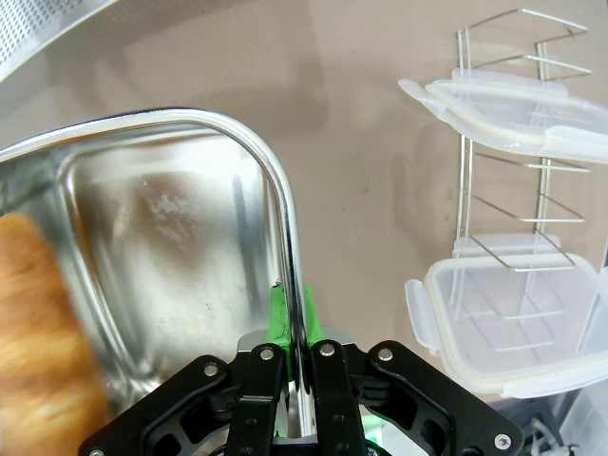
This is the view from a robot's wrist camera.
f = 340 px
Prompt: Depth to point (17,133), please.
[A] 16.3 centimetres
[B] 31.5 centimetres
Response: [B]

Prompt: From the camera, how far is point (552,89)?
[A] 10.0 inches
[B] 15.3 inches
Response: [A]

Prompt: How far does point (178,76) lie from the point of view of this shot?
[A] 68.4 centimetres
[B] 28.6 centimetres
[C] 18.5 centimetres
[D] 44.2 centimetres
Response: [B]

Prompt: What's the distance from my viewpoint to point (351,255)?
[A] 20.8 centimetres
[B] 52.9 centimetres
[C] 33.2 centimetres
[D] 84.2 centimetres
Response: [C]

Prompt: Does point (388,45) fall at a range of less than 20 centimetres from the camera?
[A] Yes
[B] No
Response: [B]

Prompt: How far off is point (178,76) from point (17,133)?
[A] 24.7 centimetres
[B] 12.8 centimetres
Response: [A]

